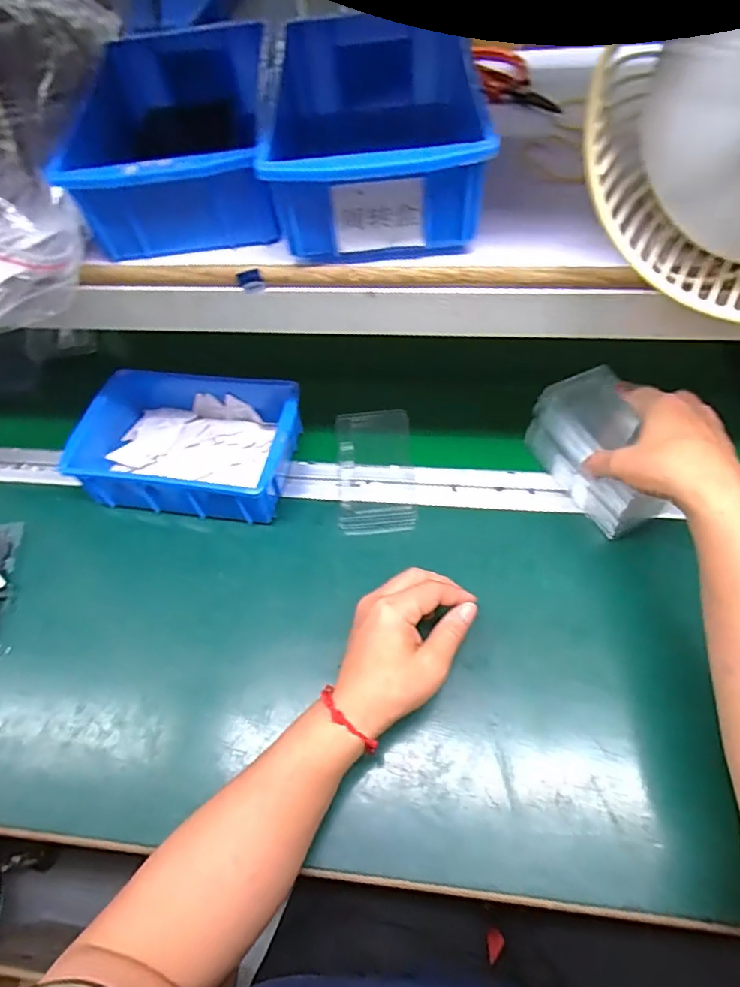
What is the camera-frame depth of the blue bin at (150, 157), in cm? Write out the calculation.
Edges: (165, 31), (165, 255)
True size across the view ≈ 16.1 cm
Size in the image = 255 − 31 = 224 px
Focal length ≈ 550 px
Depth = focal length × true size ÷ size in the image = 550 × 16.1 ÷ 224 = 39.5 cm
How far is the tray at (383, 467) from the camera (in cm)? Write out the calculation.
Edges: (367, 412), (377, 535)
True size across the view ≈ 12.2 cm
Size in the image = √((377 − 367)² + (535 − 412)²) = 123 px
Depth = focal length × true size ÷ size in the image = 550 × 12.2 ÷ 123 = 54.6 cm
